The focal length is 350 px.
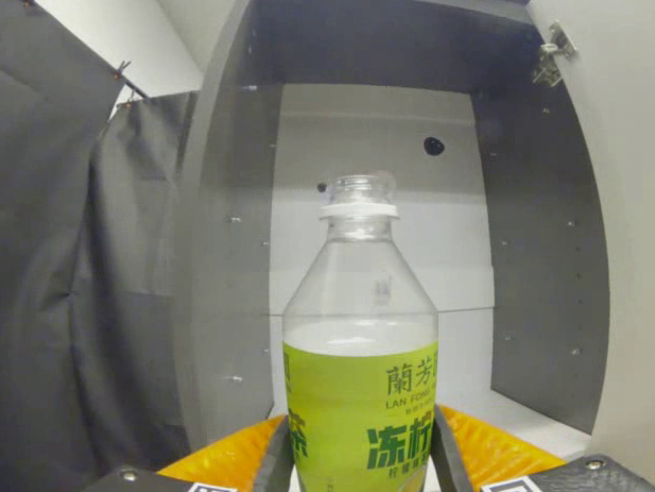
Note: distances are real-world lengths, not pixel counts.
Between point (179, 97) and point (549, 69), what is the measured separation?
119.9cm

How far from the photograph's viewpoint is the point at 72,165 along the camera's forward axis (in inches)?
34.78

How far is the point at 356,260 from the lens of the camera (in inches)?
4.72

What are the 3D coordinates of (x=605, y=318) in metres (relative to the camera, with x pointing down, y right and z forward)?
(0.089, 0.284, 0.257)

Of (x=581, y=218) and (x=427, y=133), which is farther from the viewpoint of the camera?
(x=427, y=133)

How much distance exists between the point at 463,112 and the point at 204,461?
0.71 metres

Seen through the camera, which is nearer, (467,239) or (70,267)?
(467,239)

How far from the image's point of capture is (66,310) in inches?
31.35

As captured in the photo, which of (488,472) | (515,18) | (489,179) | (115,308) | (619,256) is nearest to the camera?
(488,472)

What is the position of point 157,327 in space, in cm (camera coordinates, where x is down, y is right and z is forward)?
(25.7, -47.0, 83.2)

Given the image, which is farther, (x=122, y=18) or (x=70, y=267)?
(x=122, y=18)

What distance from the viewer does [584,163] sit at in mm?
288

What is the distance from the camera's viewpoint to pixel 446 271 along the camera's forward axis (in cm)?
53.4

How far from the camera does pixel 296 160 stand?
1.886 ft

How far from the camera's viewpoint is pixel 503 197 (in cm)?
49.2

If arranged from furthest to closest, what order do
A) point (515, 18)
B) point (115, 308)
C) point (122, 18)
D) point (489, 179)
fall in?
point (122, 18), point (115, 308), point (489, 179), point (515, 18)

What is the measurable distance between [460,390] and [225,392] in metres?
0.40

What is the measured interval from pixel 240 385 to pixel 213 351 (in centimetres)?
9.3

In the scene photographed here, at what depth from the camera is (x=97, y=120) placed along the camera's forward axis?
997 mm

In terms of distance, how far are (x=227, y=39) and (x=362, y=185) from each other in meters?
0.26

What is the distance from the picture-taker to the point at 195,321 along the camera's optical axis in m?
0.23

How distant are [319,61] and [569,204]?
45.6 centimetres

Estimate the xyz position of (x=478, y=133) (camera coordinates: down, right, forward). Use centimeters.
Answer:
(-24.1, 28.3, 56.5)
